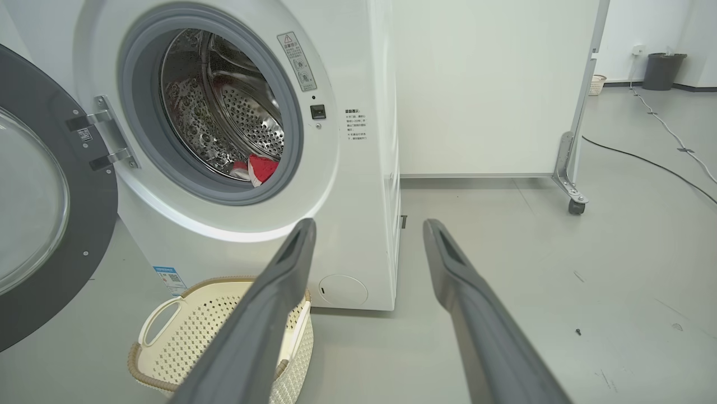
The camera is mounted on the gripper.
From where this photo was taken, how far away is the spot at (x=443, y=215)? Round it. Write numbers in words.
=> Ninety-two centimetres
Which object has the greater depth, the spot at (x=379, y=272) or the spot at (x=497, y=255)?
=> The spot at (x=497, y=255)
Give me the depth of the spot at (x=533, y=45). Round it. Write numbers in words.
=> Seventy-four centimetres
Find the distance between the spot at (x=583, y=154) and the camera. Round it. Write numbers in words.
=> One hundred twenty-one centimetres
